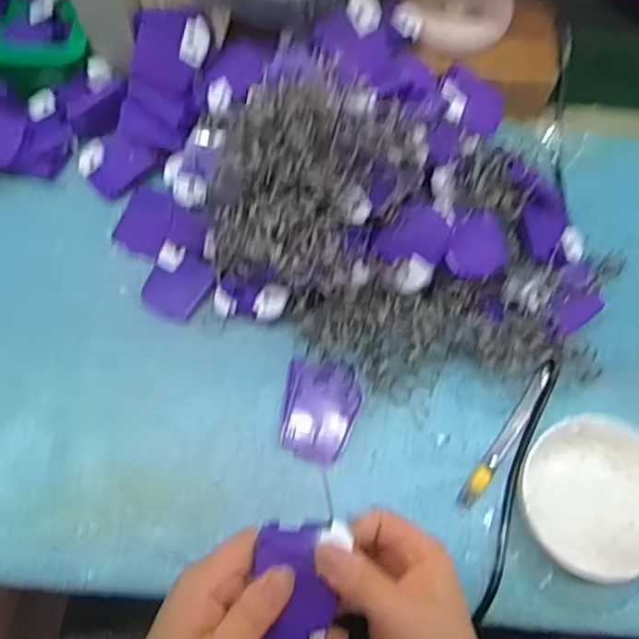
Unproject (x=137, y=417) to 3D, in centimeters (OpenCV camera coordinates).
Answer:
(-13.8, 7.4, 50.6)

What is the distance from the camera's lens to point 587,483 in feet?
1.556

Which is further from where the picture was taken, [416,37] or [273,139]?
[416,37]

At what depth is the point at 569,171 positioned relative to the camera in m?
0.589

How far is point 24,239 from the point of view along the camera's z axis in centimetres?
56.6

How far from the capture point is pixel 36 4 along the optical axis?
0.610 metres

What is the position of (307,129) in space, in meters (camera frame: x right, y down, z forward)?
(-0.008, -0.127, 0.440)

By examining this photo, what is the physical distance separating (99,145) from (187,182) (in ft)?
0.325

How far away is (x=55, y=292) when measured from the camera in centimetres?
54.8

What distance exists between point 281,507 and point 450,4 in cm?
42.7

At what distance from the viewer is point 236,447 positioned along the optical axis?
50.6cm

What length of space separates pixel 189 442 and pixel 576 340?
1.013 ft

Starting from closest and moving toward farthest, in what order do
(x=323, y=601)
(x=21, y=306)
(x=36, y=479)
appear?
1. (x=323, y=601)
2. (x=36, y=479)
3. (x=21, y=306)

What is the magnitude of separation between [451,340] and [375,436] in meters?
0.094

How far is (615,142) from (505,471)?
316 mm

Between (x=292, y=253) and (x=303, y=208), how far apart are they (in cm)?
3.3

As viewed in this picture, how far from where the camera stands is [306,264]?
476 mm

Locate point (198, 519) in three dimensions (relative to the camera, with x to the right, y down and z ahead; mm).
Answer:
(-88, 145, 488)

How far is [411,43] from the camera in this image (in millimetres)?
538

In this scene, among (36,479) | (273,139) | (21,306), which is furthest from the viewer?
(21,306)

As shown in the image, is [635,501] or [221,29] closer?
[635,501]

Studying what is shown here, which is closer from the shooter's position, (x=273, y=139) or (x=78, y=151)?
(x=273, y=139)

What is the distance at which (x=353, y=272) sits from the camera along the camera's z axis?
506 mm
